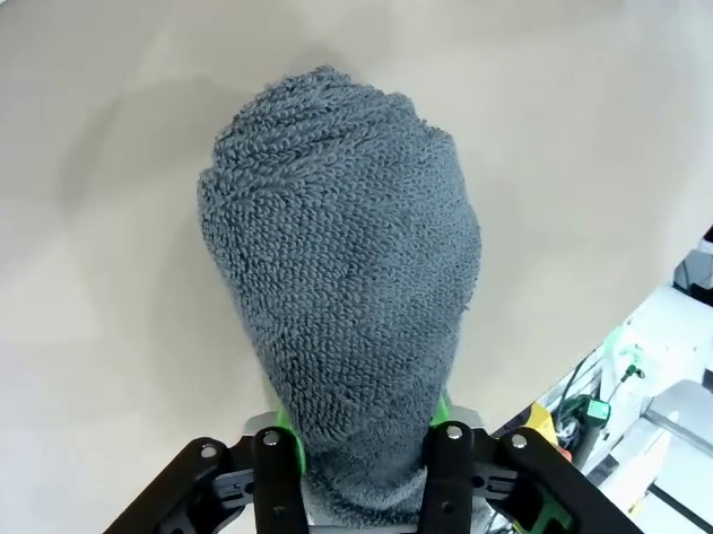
The camera is separated from pixel (33, 213) by 11.5 cm.
Behind pixel (347, 247), at a greater camera distance, sits pixel (236, 404), by 5.9 cm.
Relative to the camera, pixel (130, 206) sits at a depth of 13.0 cm.
Taking pixel (167, 101) as the reference, pixel (237, 416) is farther away by 4.1 cm.
The distance between the camera and pixel (157, 26) comes out to 11.6 cm.
The distance separating pixel (33, 213) and pixel (130, 206) is roughly 3.9 cm.
